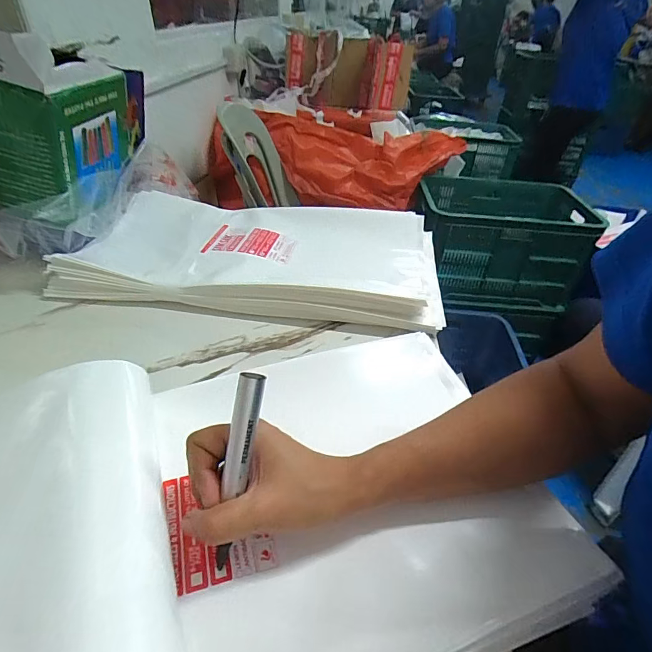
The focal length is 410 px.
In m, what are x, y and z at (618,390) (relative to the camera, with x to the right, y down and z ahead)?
(0.196, 0.043, 0.274)

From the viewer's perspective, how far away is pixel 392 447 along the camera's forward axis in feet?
0.950

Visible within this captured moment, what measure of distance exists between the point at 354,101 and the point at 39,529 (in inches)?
64.31

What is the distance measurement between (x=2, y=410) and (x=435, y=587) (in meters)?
0.331

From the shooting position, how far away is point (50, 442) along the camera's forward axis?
0.962ft

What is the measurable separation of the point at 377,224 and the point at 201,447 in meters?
0.495

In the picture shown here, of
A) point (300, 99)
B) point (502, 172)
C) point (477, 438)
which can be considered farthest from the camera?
point (502, 172)

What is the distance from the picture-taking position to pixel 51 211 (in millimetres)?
488

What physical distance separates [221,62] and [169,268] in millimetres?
1076

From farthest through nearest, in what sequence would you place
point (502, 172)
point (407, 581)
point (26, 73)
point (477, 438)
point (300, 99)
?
point (502, 172) → point (300, 99) → point (26, 73) → point (477, 438) → point (407, 581)

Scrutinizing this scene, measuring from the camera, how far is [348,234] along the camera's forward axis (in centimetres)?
64.6

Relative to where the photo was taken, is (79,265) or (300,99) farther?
(300,99)

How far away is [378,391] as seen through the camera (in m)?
0.399

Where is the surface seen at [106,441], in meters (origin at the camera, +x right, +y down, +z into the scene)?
(-0.163, 0.086, 0.303)

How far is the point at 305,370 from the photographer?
1.302 feet

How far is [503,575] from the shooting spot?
26.8 cm

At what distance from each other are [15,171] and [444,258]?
1.044 m

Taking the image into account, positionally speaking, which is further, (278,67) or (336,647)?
(278,67)

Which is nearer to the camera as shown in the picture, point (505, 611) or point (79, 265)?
point (505, 611)

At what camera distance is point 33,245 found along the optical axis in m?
0.499

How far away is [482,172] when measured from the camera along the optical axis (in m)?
1.988

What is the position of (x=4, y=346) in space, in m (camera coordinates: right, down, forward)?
(-0.348, 0.022, 0.442)

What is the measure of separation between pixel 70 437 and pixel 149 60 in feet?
3.369
